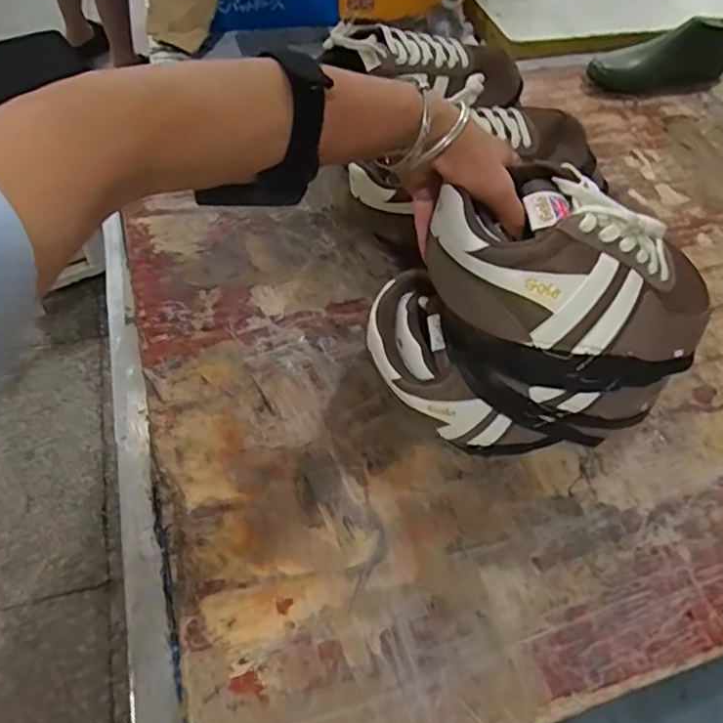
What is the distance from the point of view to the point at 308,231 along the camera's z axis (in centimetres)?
69.4

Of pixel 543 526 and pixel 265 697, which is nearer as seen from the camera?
pixel 265 697

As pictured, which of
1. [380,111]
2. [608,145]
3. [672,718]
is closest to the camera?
[380,111]

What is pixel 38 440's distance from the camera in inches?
51.77

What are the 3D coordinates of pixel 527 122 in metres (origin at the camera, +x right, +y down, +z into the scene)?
(0.169, -0.244, 0.599)

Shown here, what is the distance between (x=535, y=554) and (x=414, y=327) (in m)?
0.216

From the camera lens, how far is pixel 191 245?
26.33 inches

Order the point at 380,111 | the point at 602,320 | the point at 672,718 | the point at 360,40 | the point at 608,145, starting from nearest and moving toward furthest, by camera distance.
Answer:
the point at 380,111 → the point at 602,320 → the point at 672,718 → the point at 360,40 → the point at 608,145

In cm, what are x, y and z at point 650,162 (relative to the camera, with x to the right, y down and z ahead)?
(39.7, -27.4, 81.5)

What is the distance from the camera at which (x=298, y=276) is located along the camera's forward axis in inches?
25.71

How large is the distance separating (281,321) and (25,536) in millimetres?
895

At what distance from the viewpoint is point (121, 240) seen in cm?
67.7

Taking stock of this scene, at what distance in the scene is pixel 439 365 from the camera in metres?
0.506

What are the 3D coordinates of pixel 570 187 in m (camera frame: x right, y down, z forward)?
(0.150, -0.125, 0.424)

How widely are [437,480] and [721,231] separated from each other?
1.709 ft

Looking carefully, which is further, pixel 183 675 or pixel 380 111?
pixel 183 675

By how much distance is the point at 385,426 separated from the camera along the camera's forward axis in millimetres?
556

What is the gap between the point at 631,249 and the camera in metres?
0.414

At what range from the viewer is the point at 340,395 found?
0.571 metres

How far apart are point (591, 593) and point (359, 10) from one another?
2.931 feet

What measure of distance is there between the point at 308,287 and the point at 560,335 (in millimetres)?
320

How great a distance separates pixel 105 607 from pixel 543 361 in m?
1.037

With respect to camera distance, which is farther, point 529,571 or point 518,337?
point 529,571
